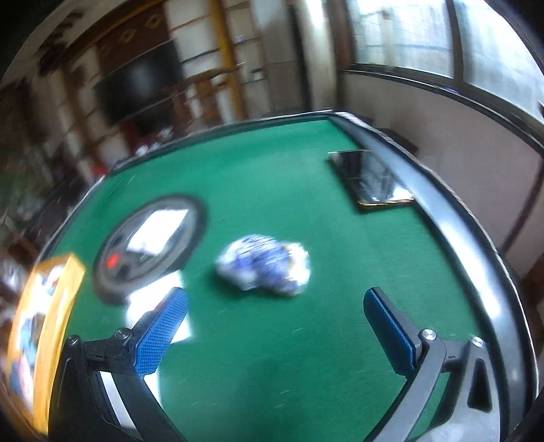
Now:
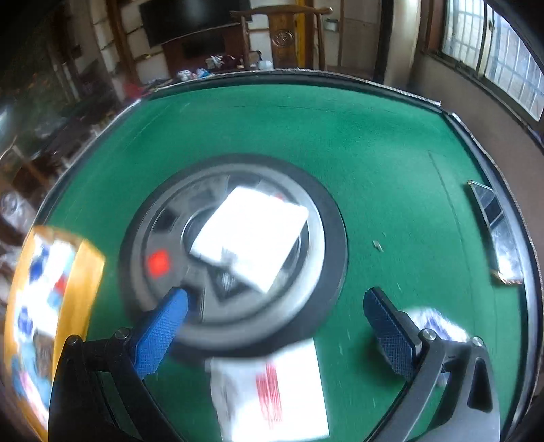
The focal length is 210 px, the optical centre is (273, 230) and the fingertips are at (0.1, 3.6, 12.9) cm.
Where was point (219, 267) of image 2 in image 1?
[140, 252]
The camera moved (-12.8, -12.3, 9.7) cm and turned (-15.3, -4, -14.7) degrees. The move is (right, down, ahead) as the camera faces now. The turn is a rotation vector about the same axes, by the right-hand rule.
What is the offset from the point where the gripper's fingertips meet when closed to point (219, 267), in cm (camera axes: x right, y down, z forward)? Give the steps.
In image 1: (140, 252)
Lens distortion: noticeable, but triangulation still works here
With the camera's turn undone = (140, 252) rotated by (15.3, 4, 14.7) degrees = (162, 164)
Shift in y = 164 - 267 = -103 px
Pixels from centre = 164 - 230 = -66 px
Depth = (focal length × move down - pixels from centre × move ahead) / shift = (210 × (-12.3) - (-66) × 9.7) / (-103) = (-2583 - (-640.2)) / (-103) = -1942.8 / (-103) = 18.9 cm
Right of the camera = (x - centre x) × depth / focal length = (219 - 273) × 18.9 / 210 = -4.9 cm
Down from the camera = (y - centre y) × depth / focal length = (267 - 230) × 18.9 / 210 = 3.3 cm
Offset = (right, down, depth) - fingertips = (-4.9, 3.3, 18.9) - (0.1, 3.6, 12.9) = (-5.0, -0.3, 6.0) cm
Would the fingertips close on that exact spot? no
